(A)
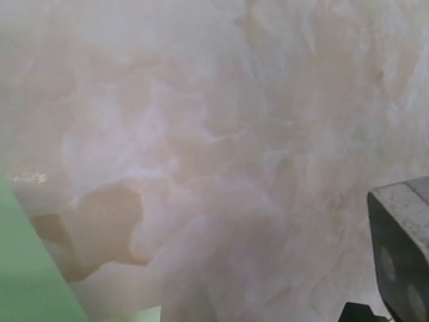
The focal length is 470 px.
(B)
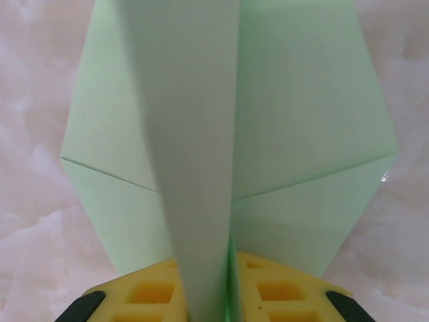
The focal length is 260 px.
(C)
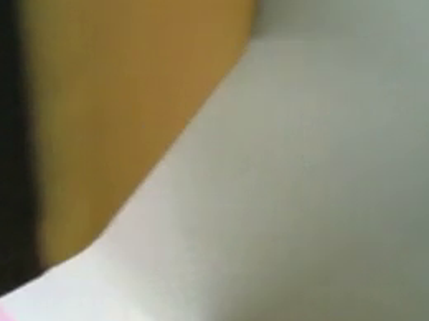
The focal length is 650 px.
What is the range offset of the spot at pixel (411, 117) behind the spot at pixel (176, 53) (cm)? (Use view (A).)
18.7
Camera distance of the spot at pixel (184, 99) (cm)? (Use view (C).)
6.7
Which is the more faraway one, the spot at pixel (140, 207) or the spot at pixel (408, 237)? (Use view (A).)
spot at pixel (140, 207)
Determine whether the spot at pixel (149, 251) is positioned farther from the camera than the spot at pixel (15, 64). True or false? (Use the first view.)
true
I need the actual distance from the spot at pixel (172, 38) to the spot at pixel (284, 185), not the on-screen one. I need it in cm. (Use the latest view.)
3.1
